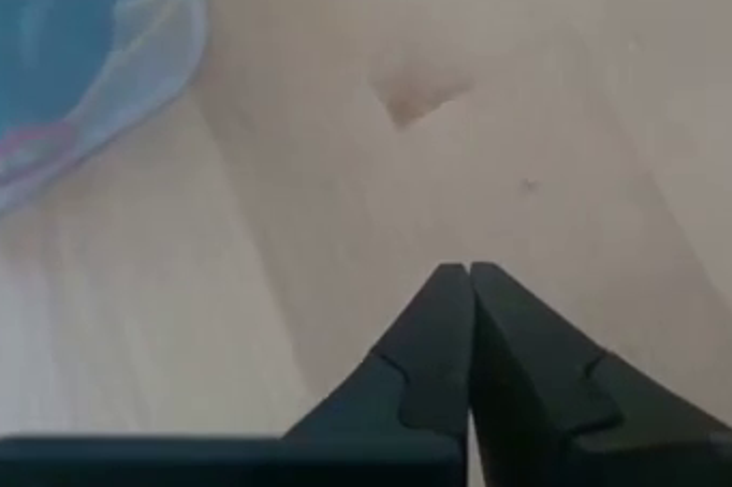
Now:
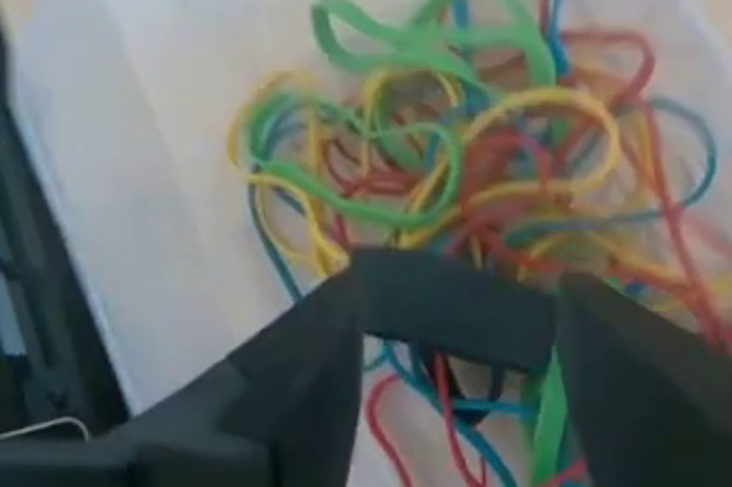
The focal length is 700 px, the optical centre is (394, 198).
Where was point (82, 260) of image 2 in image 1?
out of view
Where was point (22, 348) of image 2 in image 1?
out of view
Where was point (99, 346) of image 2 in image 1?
out of view
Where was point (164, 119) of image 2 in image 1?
out of view
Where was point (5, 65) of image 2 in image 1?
out of view
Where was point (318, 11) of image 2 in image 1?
out of view
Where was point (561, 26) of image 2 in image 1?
out of view
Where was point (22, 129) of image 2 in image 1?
out of view
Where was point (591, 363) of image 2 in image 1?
on the gripper
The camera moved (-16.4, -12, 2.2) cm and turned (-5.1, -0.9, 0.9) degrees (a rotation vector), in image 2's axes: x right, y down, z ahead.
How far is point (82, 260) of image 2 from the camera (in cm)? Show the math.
Same point in image 1: out of view, so can't triangulate
Estimated depth ≈ 24.2 cm
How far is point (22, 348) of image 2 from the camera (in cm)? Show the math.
Same point in image 1: out of view, so can't triangulate
Estimated depth ≈ 23.8 cm
